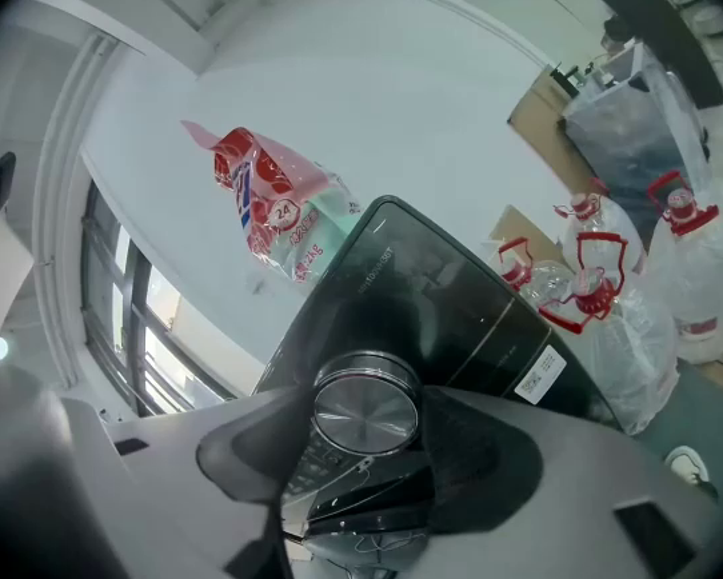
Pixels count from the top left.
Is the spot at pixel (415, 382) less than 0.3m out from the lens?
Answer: Yes.
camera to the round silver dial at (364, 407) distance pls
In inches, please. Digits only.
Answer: 4.2
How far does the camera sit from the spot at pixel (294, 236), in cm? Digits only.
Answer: 16.5
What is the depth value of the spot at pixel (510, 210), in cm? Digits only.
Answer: 73.7
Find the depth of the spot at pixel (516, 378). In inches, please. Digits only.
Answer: 4.2
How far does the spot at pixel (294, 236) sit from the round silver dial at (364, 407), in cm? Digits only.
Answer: 14.0
